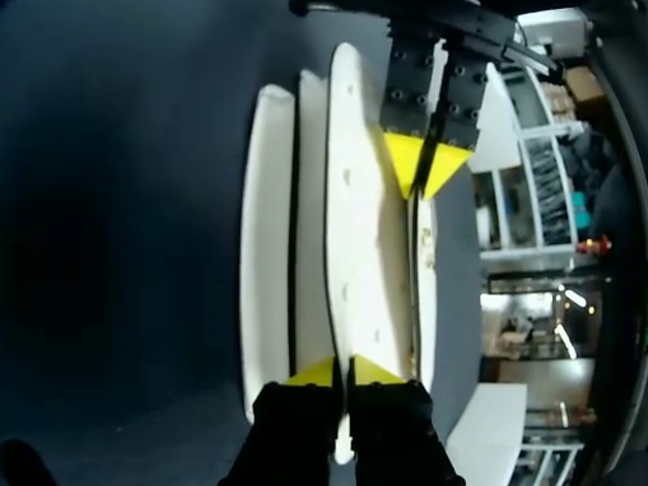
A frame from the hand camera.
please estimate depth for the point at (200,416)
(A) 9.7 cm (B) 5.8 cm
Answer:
A
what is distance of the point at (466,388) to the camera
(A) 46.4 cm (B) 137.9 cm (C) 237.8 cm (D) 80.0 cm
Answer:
A
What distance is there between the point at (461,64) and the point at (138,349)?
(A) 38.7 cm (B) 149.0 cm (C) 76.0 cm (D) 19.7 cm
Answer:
D
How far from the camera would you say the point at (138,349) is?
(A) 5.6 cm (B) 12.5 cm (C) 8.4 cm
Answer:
C
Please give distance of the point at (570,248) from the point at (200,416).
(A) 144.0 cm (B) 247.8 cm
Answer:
B
